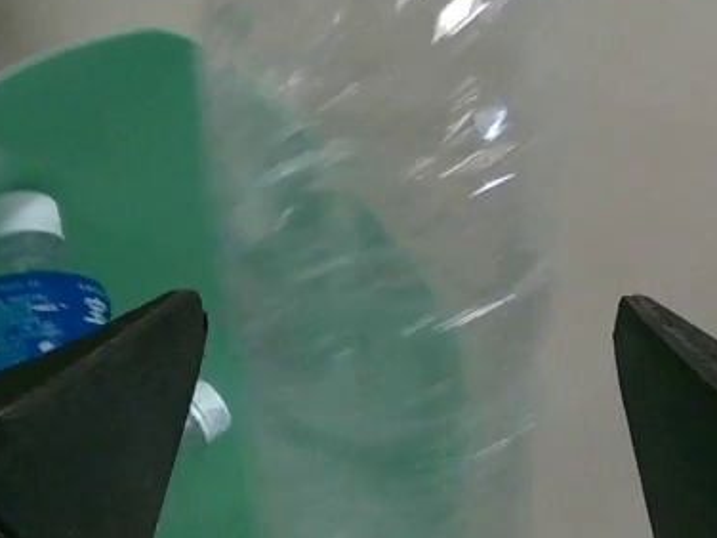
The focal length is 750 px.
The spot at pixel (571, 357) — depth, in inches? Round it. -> 23 inches
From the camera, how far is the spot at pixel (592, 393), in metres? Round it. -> 0.59 metres
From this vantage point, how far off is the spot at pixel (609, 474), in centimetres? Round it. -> 61 centimetres
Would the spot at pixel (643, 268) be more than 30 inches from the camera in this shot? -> no
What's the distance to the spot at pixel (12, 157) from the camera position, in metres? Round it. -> 0.29 metres
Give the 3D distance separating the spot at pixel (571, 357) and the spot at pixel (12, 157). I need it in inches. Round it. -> 17 inches
